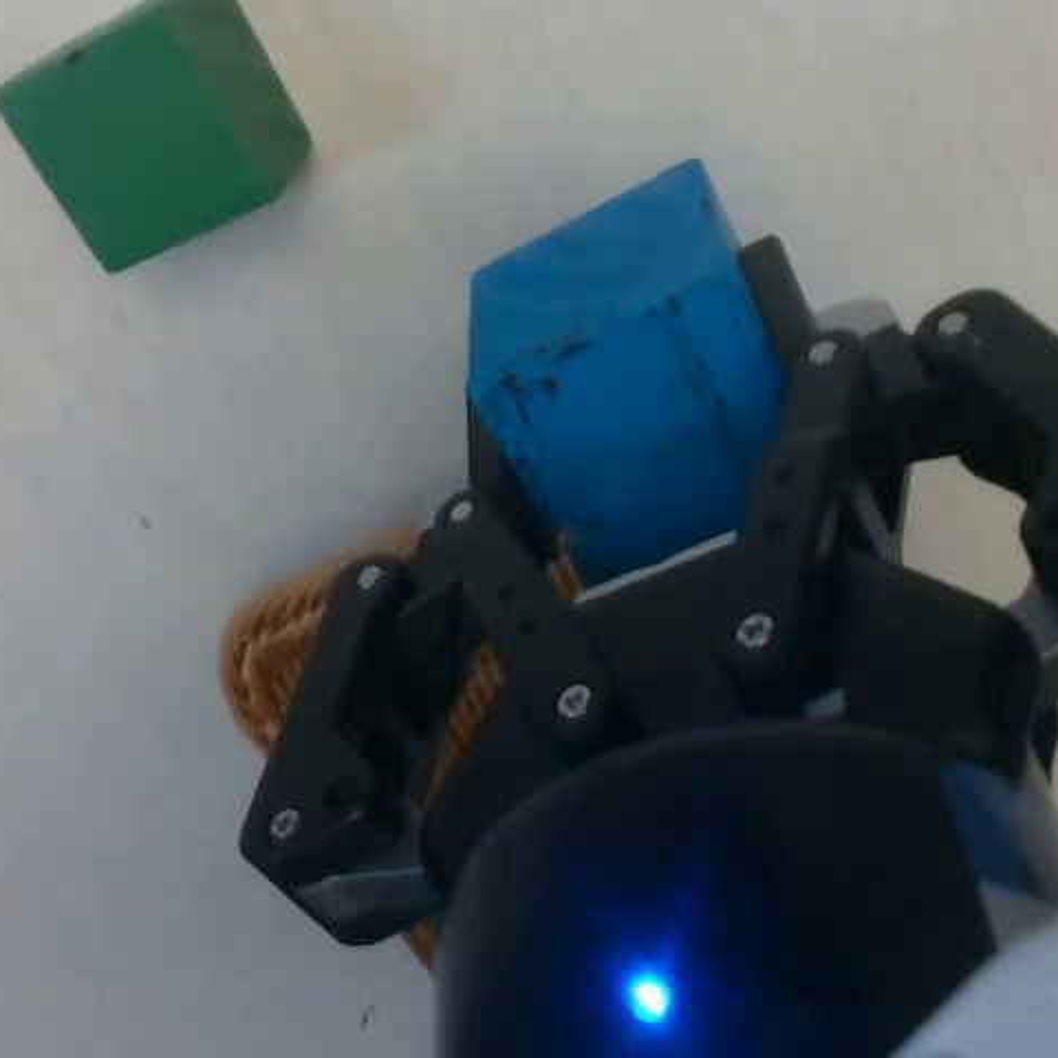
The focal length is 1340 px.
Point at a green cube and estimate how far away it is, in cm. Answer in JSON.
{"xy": [153, 126], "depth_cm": 31.5}
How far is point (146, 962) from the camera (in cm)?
55.2
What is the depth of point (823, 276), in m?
0.373
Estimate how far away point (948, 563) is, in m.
0.418
